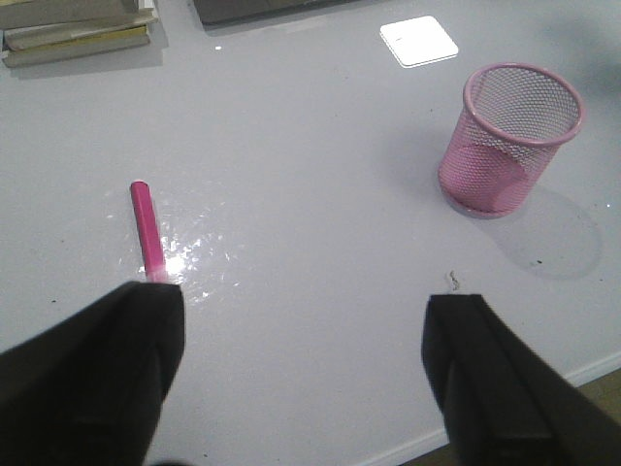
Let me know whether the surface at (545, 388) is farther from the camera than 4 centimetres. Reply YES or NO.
YES
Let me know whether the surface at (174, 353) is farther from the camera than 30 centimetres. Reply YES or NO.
NO
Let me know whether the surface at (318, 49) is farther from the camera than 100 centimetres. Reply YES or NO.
NO
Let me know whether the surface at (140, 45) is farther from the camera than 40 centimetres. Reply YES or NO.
YES
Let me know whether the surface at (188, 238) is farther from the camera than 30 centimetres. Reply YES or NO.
YES
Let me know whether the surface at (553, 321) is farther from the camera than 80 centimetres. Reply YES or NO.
NO
